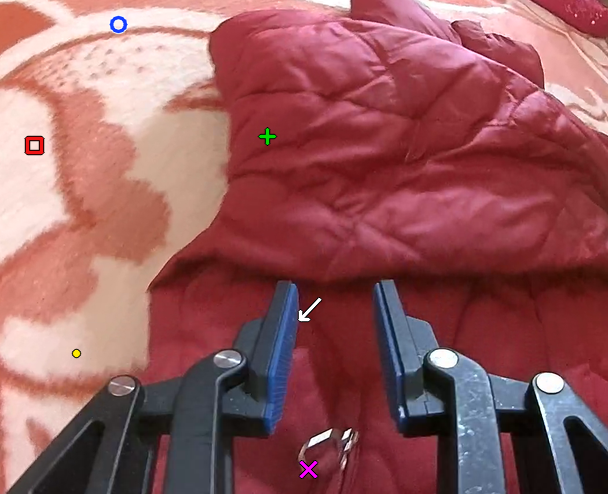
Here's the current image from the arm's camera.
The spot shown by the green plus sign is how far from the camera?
~6.5 inches
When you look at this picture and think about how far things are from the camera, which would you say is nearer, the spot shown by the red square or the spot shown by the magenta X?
The spot shown by the magenta X
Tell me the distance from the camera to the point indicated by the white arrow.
~6.4 inches
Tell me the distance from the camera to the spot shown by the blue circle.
~10.0 inches
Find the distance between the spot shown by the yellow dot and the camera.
~6.3 inches
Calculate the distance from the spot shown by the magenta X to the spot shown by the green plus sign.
~6.0 inches
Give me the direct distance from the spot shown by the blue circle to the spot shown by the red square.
~5.8 inches
